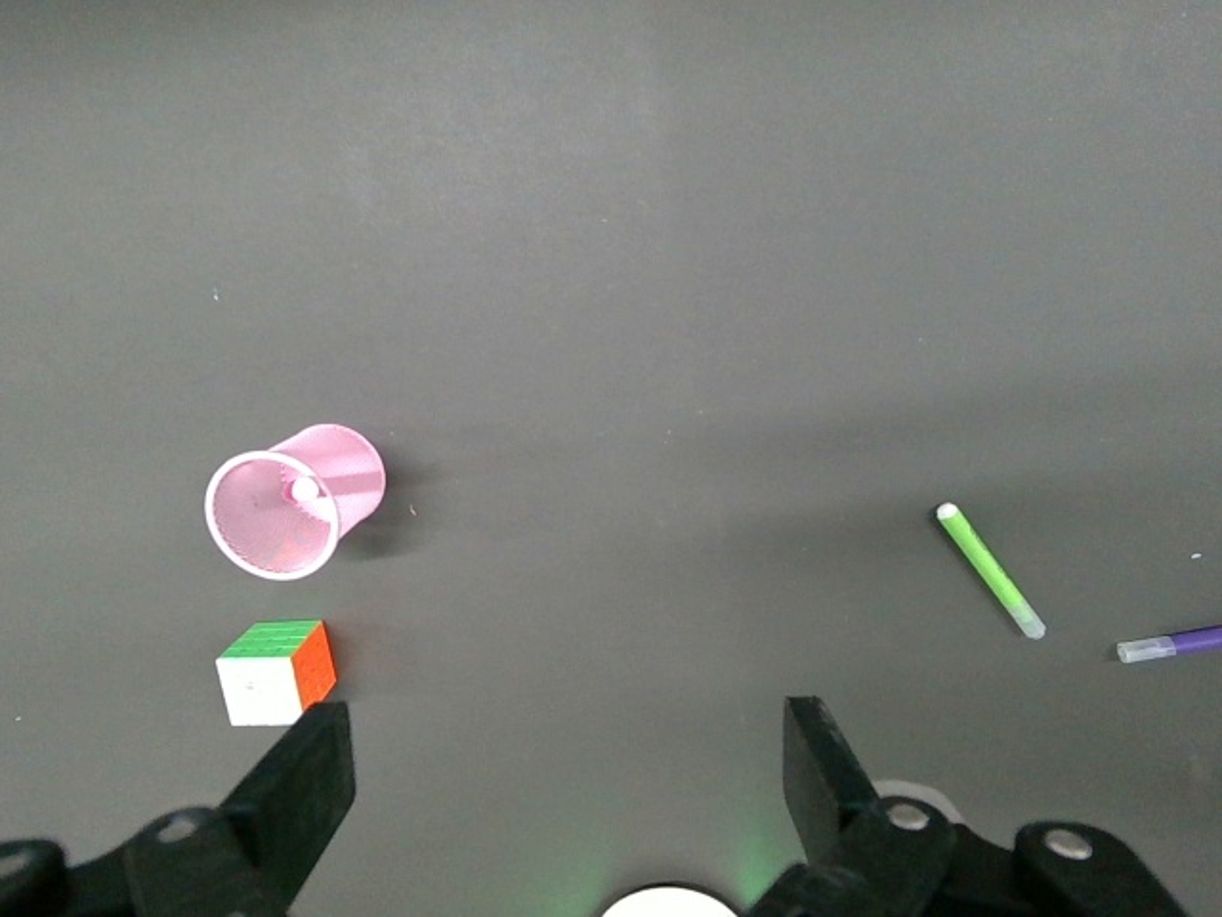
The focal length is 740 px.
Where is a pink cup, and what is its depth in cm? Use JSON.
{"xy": [281, 505], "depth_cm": 56.5}
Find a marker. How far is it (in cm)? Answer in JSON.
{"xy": [951, 520], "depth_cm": 53.8}
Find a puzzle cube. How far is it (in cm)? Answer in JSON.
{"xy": [277, 669], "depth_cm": 56.3}
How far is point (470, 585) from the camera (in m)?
0.596
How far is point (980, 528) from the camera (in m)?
0.550
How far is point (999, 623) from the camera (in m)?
0.572
